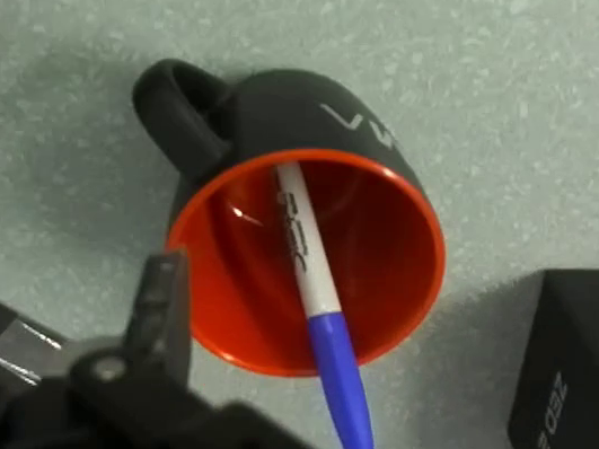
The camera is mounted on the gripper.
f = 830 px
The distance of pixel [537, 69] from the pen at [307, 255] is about 12.1 centimeters.
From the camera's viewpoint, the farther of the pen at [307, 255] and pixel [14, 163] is pixel [14, 163].
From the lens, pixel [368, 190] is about 32.6 centimeters away.
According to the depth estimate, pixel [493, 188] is 35.3 centimeters from the camera.
